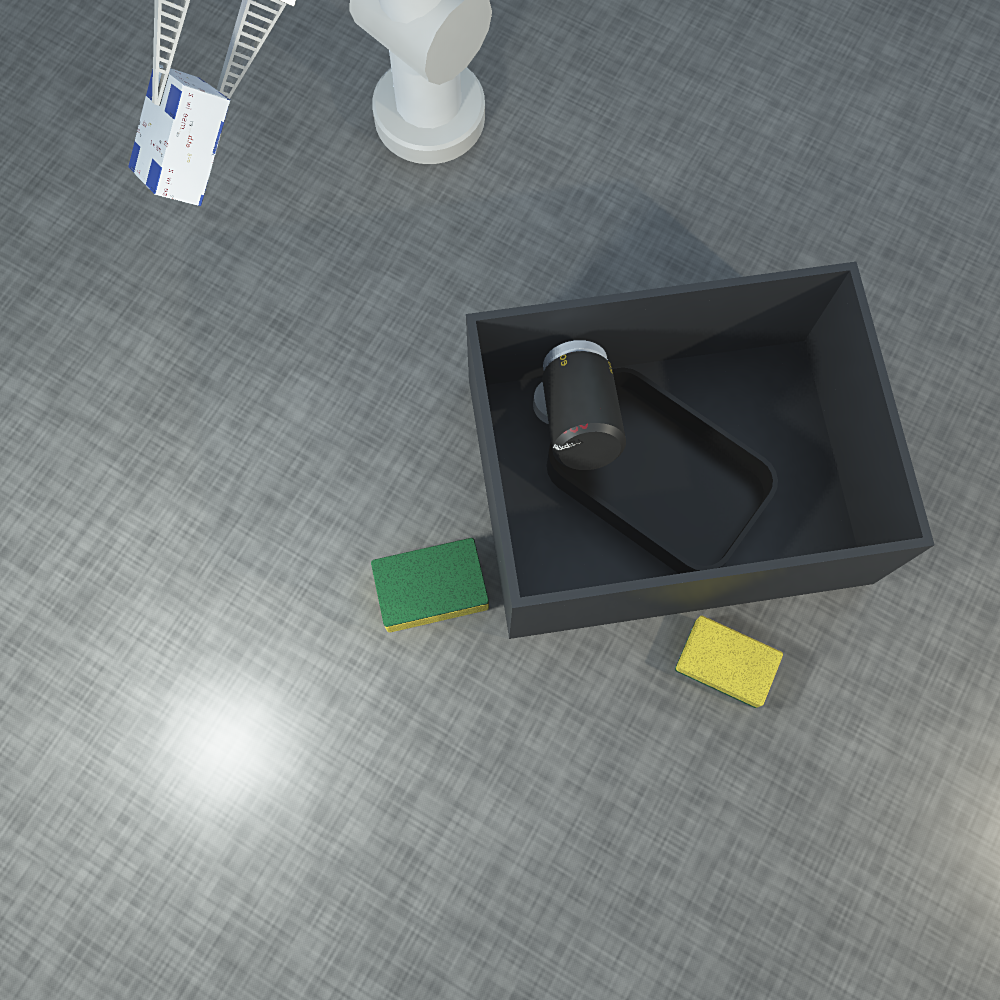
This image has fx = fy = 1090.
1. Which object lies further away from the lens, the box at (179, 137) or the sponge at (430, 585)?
sponge
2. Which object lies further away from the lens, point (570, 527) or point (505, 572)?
point (570, 527)
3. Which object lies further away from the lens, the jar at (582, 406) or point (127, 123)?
point (127, 123)
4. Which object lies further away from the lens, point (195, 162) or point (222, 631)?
point (222, 631)
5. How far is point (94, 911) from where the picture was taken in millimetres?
1079
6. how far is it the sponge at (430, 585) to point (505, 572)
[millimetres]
134
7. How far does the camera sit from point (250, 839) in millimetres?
1100
